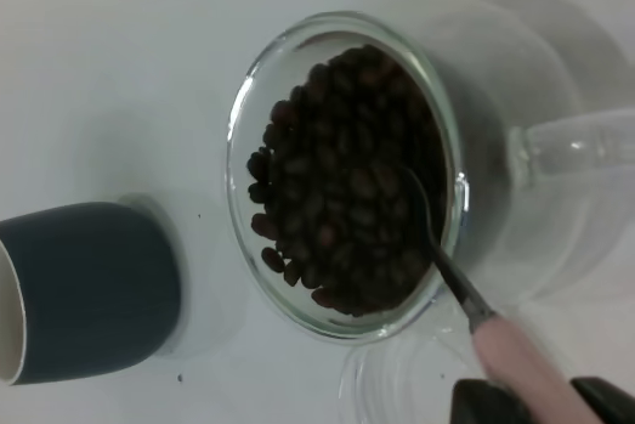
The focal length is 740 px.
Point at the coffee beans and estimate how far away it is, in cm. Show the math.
Position in the image: (344, 179)
Endpoints: (330, 307), (351, 49)
Apparent size = √((351 - 330)² + (307 - 49)²) = 259 px
True size ≈ 7.4 cm
Distance from the camera = focal length × true size / apparent size = 740 × 7.4 / 259 = 21.1 cm
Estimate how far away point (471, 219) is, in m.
0.184
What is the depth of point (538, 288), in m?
0.243
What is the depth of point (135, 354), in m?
0.392
